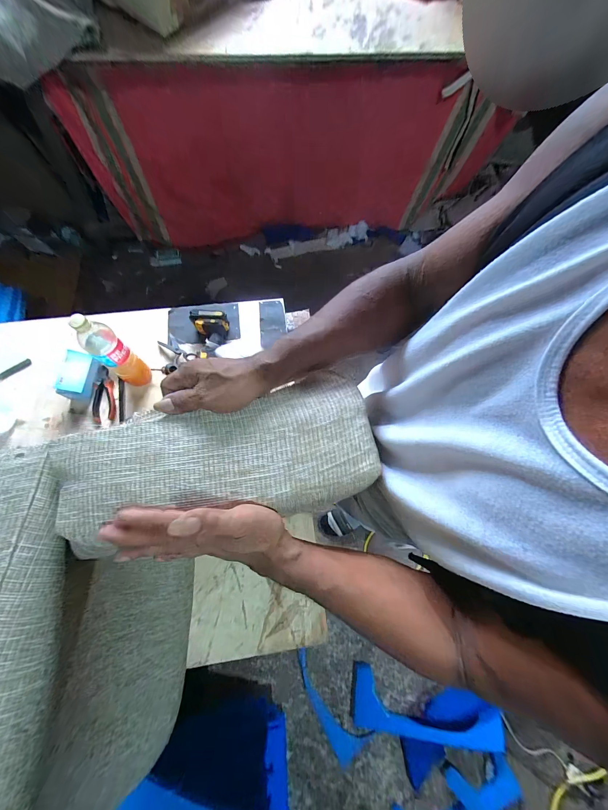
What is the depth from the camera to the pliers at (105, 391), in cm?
82.5
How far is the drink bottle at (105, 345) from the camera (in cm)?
73.7
